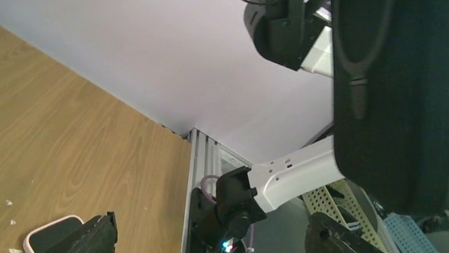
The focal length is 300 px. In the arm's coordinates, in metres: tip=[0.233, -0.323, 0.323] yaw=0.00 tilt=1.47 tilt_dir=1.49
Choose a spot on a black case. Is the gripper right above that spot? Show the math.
Black case: pixel (392, 77)
Going straight down, the gripper lands: below the picture
Gap right in the picture ≈ 0.022 m
Gap up in the picture ≈ 0.026 m
Picture right, in the arm's axes = (cos(yaw), sin(yaw)) = (cos(0.00), sin(0.00)) = (1.000, 0.000)
Picture up, in the arm's axes = (-sin(yaw), cos(yaw)) = (0.000, 1.000)
Move = gap right × picture right + gap up × picture up = 0.022 × (1.000, 0.000) + 0.026 × (0.000, 1.000) = (0.022, 0.026) m
New position = tip + move = (0.233, -0.323) + (0.022, 0.026) = (0.255, -0.297) m
Distance to move = √(0.022² + 0.026²) = 0.034 m
Lined up (within 0.02 m)? 0.034 ≥ 0.02, so no
